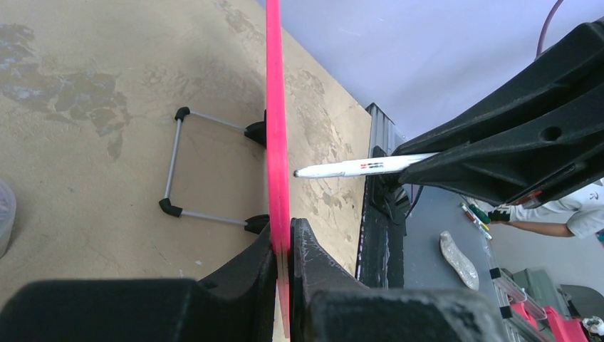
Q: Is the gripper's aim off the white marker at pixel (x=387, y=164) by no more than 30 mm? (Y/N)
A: N
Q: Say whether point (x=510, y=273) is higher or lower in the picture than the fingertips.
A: lower
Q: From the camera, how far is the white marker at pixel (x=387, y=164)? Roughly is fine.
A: ~189 mm
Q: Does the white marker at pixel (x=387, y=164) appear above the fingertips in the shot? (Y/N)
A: Y
